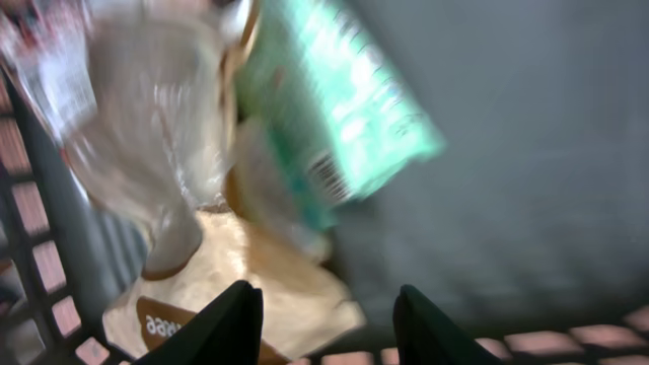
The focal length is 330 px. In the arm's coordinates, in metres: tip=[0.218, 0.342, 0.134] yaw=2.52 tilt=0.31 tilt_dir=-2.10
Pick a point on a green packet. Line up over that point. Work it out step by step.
Green packet: at (335, 91)
Going straight down, the gripper lands at: (328, 219)
Gap right in the picture ~ 0.002 m
Gap up in the picture ~ 0.068 m
Picture right, in the arm's axes = (cos(yaw), sin(yaw)) = (cos(2.52), sin(2.52)) = (-0.813, 0.582)
Picture up, in the arm's axes = (-sin(yaw), cos(yaw)) = (-0.582, -0.813)
Move = gap right * picture right + gap up * picture up = 0.002 * (-0.813, 0.582) + 0.068 * (-0.582, -0.813) = (-0.041, -0.054) m
Target = tip + move = (0.218, 0.342) + (-0.041, -0.054) = (0.177, 0.288) m
Distance to move = sqrt((-0.041)**2 + (-0.054)**2) = 0.068 m
Lined up before moving (within 0.02 m)? 0.068 >= 0.02, so no
